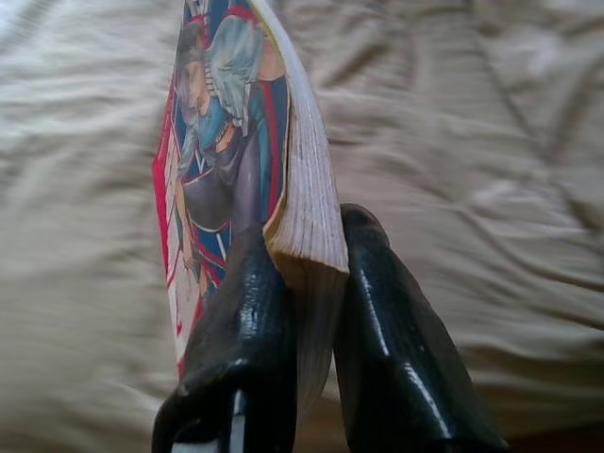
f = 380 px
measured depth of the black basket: black basket not found
the point at (581, 341) range from camera: 11.4 inches
camera-to-point at (502, 111) distance: 15.9 inches
